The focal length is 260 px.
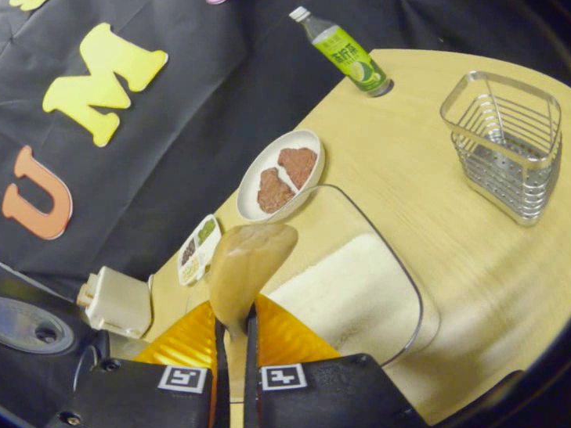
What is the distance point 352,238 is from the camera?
0.945 feet

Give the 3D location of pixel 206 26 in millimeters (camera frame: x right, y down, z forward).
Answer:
(-176, -568, 466)

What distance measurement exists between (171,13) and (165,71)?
0.214m

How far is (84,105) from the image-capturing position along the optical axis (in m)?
0.486

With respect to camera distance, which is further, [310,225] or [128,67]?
[128,67]

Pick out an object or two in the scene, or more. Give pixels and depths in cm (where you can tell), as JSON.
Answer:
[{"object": "rice", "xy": [348, 295], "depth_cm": 23.4}, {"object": "empty chopstick holder", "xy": [504, 142]}, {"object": "wooden spoon", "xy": [246, 264], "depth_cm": 10.0}, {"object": "glass dish", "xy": [417, 303]}]

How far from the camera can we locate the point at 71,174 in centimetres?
54.9

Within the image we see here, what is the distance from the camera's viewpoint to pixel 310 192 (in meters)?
0.387

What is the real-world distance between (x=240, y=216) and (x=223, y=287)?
37.0 cm

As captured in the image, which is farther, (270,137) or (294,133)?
(270,137)

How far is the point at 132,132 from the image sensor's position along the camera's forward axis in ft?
1.920

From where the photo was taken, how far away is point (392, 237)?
10.07 inches

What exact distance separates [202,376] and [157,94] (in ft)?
2.402

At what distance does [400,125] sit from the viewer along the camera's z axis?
323 mm

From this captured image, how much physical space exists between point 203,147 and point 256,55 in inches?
13.50

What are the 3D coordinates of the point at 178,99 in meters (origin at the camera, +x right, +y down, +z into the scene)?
(-0.282, -0.358, 0.576)

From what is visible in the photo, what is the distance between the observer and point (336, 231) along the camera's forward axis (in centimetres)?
31.6
